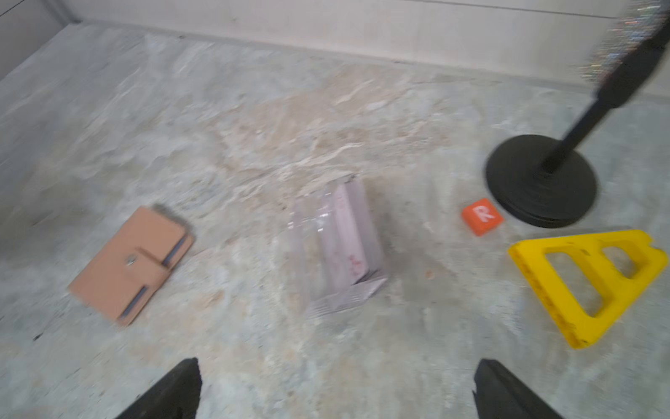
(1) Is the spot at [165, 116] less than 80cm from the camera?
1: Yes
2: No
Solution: 1
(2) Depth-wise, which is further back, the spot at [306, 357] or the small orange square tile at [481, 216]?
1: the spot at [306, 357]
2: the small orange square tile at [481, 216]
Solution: 2
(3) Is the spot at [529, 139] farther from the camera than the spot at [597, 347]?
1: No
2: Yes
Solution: 2
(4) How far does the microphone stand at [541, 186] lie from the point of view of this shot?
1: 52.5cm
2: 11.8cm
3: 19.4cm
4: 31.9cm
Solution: 4
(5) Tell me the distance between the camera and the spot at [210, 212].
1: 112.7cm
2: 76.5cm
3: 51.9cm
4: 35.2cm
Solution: 4
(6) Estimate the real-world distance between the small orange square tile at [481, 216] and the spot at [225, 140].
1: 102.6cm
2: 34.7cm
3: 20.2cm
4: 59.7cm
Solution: 2
